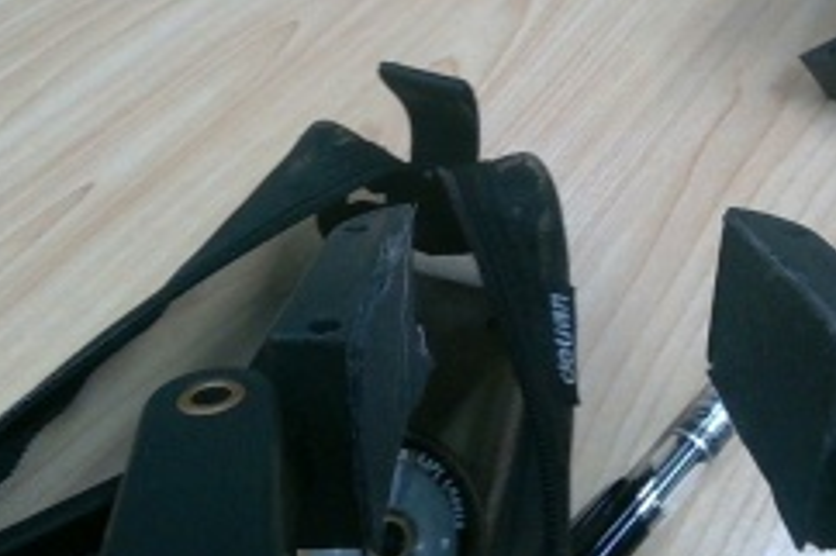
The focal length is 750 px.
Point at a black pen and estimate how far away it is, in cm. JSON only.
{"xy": [633, 505], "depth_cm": 17.8}
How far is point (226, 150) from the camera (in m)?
0.255
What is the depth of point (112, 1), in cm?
30.1
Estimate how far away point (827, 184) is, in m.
0.244
